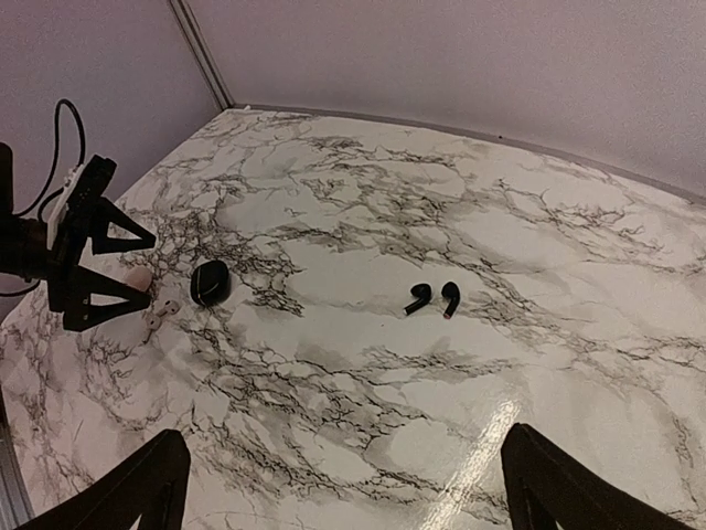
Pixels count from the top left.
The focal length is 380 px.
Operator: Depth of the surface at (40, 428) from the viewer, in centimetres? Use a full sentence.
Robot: From the viewpoint of this photo, the surface at (40, 428) is 33.8 centimetres away.
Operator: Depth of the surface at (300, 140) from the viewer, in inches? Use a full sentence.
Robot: The distance from the camera to the surface at (300, 140) is 22.8 inches.
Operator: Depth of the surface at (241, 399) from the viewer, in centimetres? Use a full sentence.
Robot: The camera sees the surface at (241, 399) at a depth of 30.9 centimetres.
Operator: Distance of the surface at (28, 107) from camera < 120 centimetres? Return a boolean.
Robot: True
